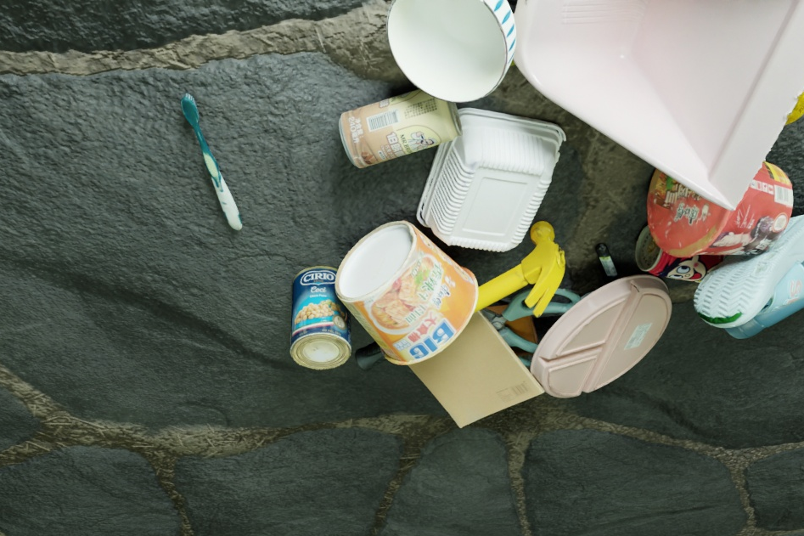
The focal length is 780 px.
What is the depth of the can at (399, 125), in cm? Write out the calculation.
Endpoints: (342, 143), (457, 108)
Actual size ≈ 12.2 cm
Size in the image = √((457 - 342)² + (143 - 108)²) = 120 px
Depth = focal length × actual size / size in the image = 780 × 12.2 / 120 = 79.3 cm
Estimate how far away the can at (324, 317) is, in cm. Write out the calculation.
Endpoints: (321, 266), (320, 370)
Actual size ≈ 13.0 cm
Size in the image = √((321 - 320)² + (370 - 266)²) = 104 px
Depth = focal length × actual size / size in the image = 780 × 13.0 / 104 = 97.5 cm
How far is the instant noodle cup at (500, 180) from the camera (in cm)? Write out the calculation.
Endpoints: (508, 114), (462, 247)
Actual size ≈ 15.9 cm
Size in the image = √((508 - 462)² + (247 - 114)²) = 141 px
Depth = focal length × actual size / size in the image = 780 × 15.9 / 141 = 88.0 cm
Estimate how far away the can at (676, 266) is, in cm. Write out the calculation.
Endpoints: (640, 231), (720, 263)
Actual size ≈ 10.9 cm
Size in the image = √((720 - 640)² + (263 - 231)²) = 86 px
Depth = focal length × actual size / size in the image = 780 × 10.9 / 86 = 98.9 cm
